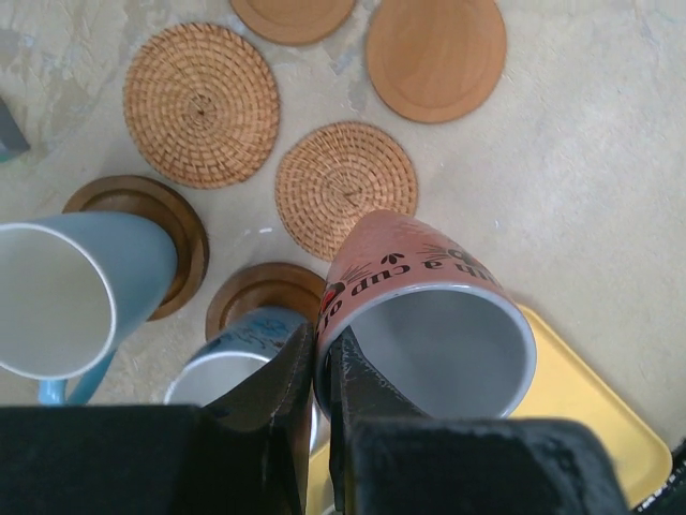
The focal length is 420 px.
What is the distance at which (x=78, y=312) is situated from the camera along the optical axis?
10.26 inches

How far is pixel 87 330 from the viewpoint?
0.249m

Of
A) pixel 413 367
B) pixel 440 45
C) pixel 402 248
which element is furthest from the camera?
pixel 440 45

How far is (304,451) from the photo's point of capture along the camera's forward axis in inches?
3.62

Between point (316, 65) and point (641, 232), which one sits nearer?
point (316, 65)

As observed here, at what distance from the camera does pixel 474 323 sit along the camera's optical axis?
0.491 ft

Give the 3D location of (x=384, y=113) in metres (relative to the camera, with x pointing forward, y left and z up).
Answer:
(0.284, -0.025, 0.101)

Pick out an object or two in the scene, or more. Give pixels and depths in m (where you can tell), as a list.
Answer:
- patterned blue cup [230,359]: 0.228 m
- pink lettered cup [429,322]: 0.173 m
- light blue cup [64,290]: 0.260 m
- dark teal block [9,129]
- dark coaster [263,295]: 0.309 m

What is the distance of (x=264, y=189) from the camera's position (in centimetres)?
30.0

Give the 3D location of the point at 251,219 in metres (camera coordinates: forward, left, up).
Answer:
(0.305, 0.071, 0.030)

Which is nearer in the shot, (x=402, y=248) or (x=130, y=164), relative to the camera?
(x=402, y=248)

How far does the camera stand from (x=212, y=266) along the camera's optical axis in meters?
0.315

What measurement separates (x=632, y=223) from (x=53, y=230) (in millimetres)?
361

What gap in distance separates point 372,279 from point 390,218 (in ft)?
0.235

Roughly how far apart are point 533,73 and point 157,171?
26.7 cm

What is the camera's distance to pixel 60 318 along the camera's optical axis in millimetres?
249

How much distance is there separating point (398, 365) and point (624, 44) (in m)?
0.263

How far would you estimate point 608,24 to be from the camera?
10.47 inches
